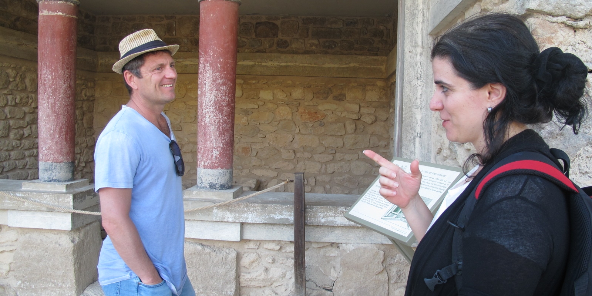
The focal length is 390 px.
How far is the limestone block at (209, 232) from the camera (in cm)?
278.1
